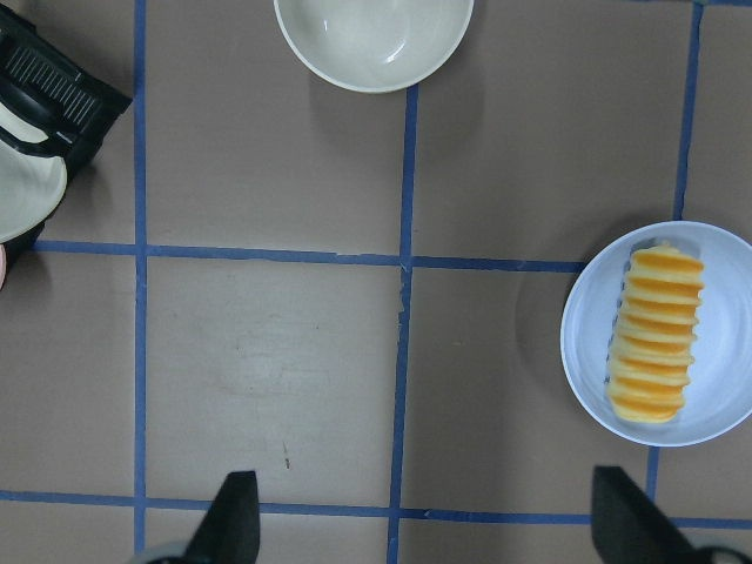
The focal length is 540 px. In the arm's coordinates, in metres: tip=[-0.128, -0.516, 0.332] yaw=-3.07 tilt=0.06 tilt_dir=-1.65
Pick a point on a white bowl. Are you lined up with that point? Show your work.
White bowl: at (367, 46)
Going straight down, the gripper lands at: (392, 327)
Offset right in the picture ≈ -0.018 m
Offset up in the picture ≈ 0.245 m
Picture right, in the arm's axes = (cos(yaw), sin(yaw)) = (cos(-3.07), sin(-3.07)) = (-0.997, -0.072)
Picture up, in the arm's axes = (-sin(yaw), cos(yaw)) = (0.072, -0.997)
Move = offset right × picture right + offset up × picture up = -0.018 × (-0.997, -0.072) + 0.245 × (0.072, -0.997) = (0.036, -0.243) m
Target = tip + move = (-0.128, -0.516) + (0.036, -0.243) = (-0.092, -0.759) m
Distance to move = √(0.036² + (-0.243)²) = 0.246 m
Lined up (within 0.02 m)? 0.246 ≥ 0.02, so no
